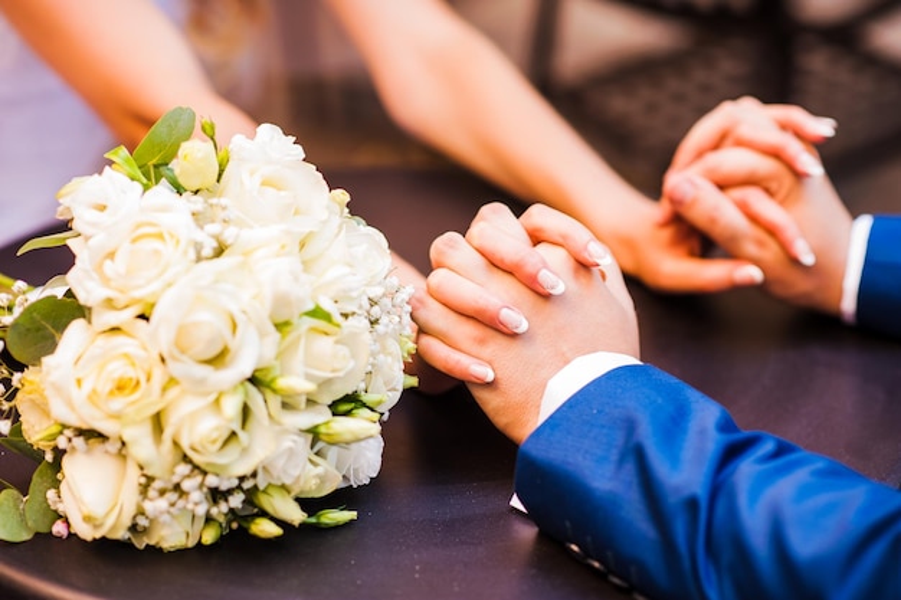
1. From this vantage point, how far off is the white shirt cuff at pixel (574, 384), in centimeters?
Approx. 75.5 cm.
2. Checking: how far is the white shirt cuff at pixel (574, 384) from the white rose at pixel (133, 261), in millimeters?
Approx. 220 mm.
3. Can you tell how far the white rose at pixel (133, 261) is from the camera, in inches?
Approx. 25.7 in.
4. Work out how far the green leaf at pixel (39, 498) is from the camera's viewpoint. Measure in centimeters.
Approx. 69.6 cm.
